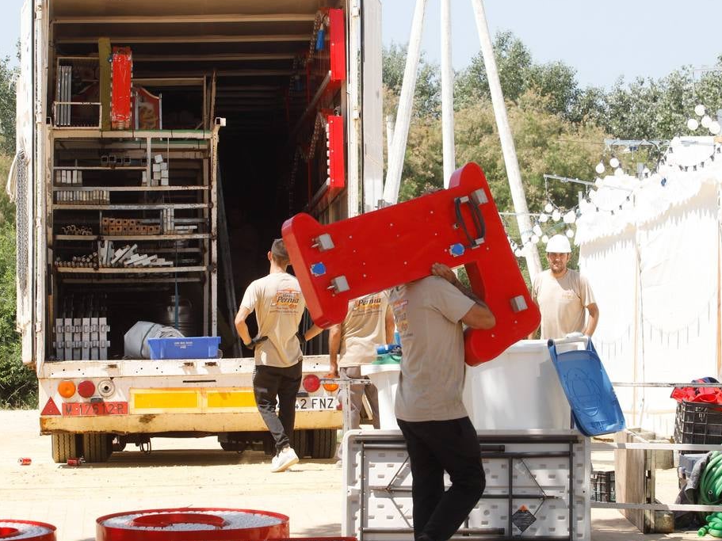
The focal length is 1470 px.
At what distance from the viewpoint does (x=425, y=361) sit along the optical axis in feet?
20.6

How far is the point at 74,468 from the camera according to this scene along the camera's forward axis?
1195 centimetres

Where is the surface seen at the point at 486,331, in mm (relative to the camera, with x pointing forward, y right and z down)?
(6520, 556, 271)

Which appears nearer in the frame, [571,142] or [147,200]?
[147,200]

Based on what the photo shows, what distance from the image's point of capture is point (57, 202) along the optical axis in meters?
12.5

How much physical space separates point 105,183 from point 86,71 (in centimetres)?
101

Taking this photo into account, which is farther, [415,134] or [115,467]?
[415,134]

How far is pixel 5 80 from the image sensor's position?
2318 inches

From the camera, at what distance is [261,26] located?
540 inches

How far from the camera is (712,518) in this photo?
26.3 ft

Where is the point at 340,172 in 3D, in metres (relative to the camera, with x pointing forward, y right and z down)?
(11.52, -0.16, -0.77)

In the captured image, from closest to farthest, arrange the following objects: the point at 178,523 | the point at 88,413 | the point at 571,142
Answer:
1. the point at 178,523
2. the point at 88,413
3. the point at 571,142

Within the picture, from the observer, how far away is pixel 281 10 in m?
13.1

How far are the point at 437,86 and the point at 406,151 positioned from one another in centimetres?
1803

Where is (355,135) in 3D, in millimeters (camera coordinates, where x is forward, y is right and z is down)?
(11366, -43, -1040)

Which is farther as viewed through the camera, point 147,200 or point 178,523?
point 147,200

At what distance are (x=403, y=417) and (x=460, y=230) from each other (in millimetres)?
886

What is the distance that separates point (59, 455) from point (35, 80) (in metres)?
3.11

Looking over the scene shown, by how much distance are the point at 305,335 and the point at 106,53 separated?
3.85 meters

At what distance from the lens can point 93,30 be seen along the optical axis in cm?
1323

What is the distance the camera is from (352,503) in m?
7.32

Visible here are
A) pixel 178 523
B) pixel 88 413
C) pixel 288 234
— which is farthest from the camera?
pixel 88 413

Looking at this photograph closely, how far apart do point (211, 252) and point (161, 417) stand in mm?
1862
